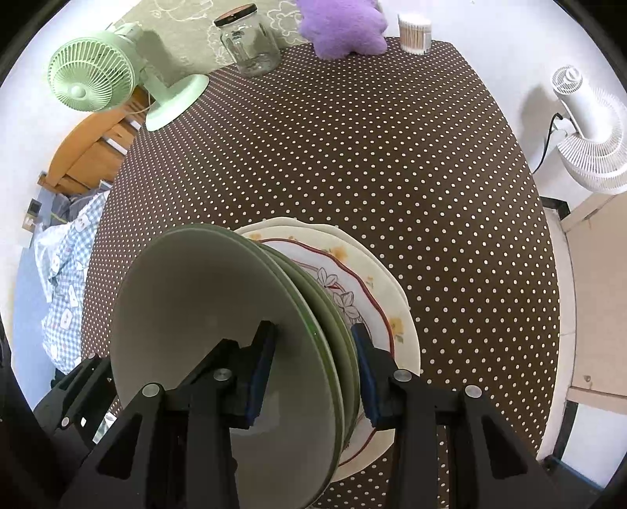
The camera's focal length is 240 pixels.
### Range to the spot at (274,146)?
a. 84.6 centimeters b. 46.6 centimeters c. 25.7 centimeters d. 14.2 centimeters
c.

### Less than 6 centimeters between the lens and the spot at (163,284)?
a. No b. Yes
a.

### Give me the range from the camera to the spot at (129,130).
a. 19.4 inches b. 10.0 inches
a.

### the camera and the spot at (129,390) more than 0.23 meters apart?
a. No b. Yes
a.

